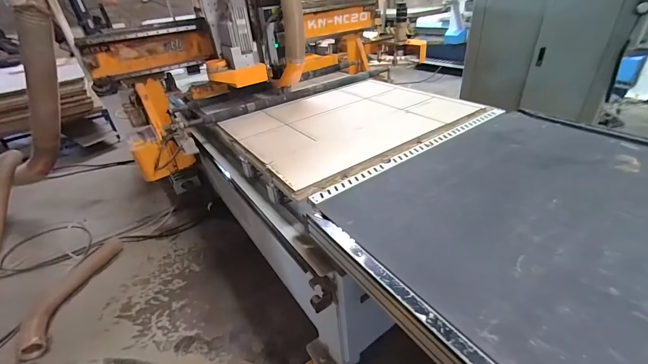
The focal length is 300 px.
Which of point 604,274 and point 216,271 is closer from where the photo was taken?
point 604,274

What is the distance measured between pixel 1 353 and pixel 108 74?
5.559 ft

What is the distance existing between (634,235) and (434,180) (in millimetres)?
554

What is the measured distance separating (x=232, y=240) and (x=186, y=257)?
0.377 m

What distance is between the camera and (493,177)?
111.3 cm

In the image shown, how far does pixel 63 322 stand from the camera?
179.8 cm

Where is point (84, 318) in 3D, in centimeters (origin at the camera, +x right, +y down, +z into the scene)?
(-144.6, 82.6, 180.6)

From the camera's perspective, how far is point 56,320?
1.799 metres

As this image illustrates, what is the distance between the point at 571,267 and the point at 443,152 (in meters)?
0.701

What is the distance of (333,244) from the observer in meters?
0.918

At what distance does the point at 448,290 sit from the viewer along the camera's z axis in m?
0.748

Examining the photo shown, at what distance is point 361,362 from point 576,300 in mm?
931

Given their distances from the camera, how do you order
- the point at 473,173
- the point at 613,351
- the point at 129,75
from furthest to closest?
the point at 129,75, the point at 473,173, the point at 613,351

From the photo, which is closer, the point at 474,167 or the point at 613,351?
the point at 613,351

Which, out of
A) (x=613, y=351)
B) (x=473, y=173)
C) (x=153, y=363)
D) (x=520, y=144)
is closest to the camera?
(x=613, y=351)

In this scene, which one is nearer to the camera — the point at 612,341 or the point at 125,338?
the point at 612,341

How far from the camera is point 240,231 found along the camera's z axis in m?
2.180

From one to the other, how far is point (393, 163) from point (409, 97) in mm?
839

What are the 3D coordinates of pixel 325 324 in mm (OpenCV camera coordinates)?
(7, 682, 1427)

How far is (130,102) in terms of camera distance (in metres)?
2.033

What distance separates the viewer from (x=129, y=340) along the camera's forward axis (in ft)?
5.524

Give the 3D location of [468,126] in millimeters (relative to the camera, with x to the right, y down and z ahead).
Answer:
(740, -286, 1529)

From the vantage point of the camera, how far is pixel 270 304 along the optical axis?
1825 mm
